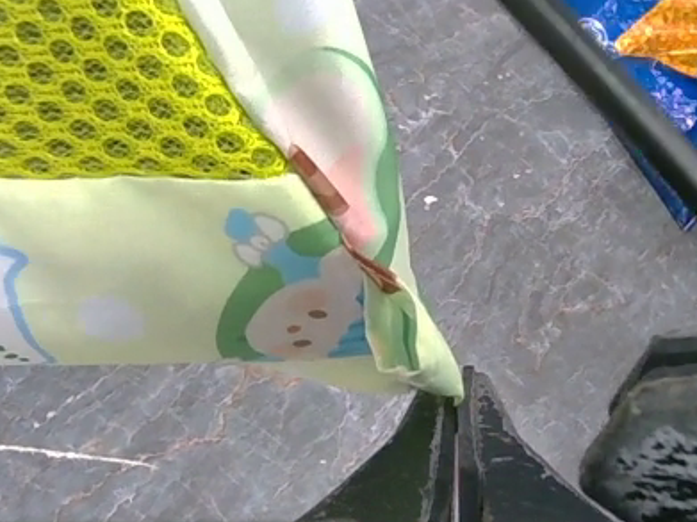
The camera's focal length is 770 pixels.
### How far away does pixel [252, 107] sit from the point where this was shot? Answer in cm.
11.3 centimeters

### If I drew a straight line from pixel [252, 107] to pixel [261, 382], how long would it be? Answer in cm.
28.6 centimeters

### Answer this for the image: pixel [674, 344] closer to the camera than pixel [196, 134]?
Yes

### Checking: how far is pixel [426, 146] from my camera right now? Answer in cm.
47.5 centimeters

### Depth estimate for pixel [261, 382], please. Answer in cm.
38.6 centimeters

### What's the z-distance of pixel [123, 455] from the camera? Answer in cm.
35.8 centimeters

